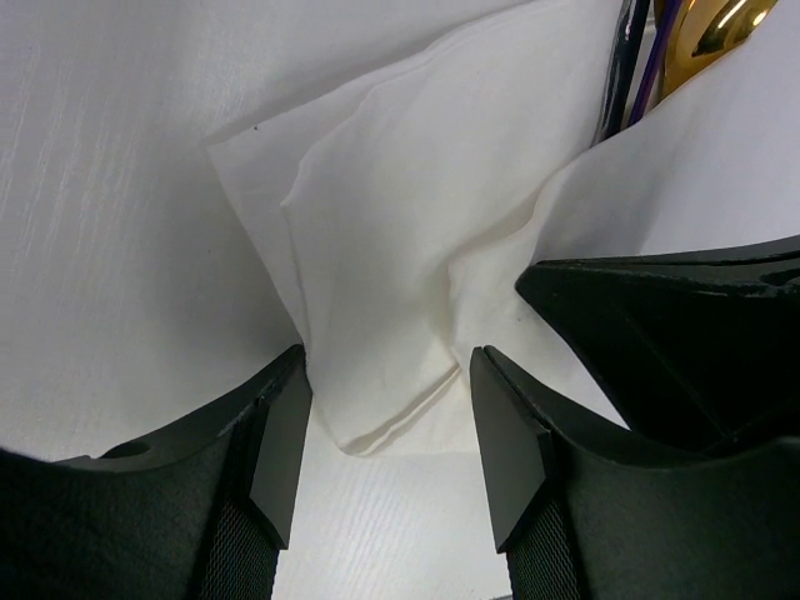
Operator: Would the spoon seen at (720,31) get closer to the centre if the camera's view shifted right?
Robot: yes
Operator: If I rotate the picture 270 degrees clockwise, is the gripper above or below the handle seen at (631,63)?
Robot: below
